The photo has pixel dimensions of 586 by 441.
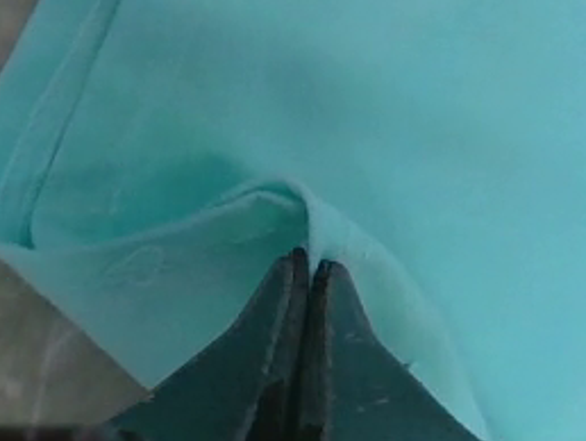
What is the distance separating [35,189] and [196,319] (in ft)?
0.148

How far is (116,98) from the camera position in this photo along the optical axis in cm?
18.6

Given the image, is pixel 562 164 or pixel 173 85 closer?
pixel 173 85

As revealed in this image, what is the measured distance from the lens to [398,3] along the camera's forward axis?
20.5cm

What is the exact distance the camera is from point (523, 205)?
23.5 centimetres

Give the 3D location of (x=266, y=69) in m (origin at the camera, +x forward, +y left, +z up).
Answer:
(0.197, 0.006, 0.034)

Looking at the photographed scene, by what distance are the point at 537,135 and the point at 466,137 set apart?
22 mm

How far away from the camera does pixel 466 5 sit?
8.34 inches

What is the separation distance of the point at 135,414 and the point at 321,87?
12.8 centimetres

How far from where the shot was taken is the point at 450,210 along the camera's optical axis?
22.7cm

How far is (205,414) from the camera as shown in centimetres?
8.5

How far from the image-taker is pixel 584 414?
26.7 centimetres

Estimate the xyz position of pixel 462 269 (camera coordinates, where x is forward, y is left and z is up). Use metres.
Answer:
(0.233, -0.045, -0.013)

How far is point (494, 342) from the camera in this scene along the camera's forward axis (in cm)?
24.5

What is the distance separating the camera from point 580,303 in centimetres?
25.4

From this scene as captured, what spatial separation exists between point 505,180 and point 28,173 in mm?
119

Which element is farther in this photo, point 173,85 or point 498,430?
point 498,430

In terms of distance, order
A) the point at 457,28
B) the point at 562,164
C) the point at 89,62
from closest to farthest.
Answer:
the point at 89,62 < the point at 457,28 < the point at 562,164

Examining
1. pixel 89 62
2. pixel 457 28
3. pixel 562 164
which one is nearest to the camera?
pixel 89 62

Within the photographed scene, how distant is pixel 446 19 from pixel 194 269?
0.084 meters

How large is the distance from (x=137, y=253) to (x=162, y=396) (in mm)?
104

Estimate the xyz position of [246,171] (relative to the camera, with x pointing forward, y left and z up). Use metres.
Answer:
(0.201, 0.010, 0.011)

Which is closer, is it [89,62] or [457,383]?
[89,62]
